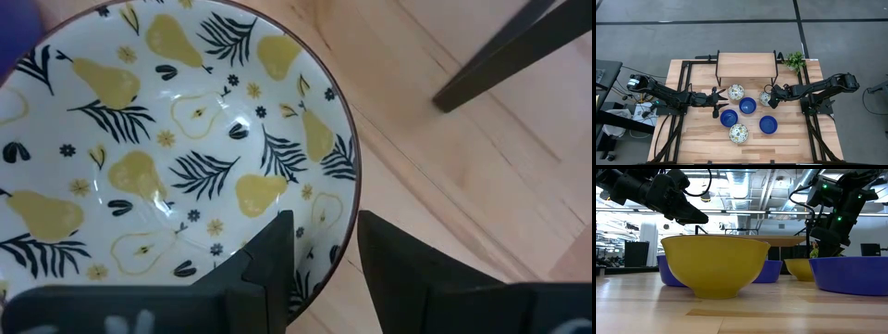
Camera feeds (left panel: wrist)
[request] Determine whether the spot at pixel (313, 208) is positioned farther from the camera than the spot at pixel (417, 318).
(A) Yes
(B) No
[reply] A
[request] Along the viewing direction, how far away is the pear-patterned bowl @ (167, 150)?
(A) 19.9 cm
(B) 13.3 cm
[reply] B
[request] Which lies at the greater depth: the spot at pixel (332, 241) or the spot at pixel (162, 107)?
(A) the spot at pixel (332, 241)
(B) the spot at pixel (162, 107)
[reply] B
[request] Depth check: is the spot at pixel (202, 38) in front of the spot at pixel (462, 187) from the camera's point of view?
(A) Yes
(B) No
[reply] A
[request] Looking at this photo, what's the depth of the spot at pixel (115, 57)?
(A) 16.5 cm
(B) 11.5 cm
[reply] B
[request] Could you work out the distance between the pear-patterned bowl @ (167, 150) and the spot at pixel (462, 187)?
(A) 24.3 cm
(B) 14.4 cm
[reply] B
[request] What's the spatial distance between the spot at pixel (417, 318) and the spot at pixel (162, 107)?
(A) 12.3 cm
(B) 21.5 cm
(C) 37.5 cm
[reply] A
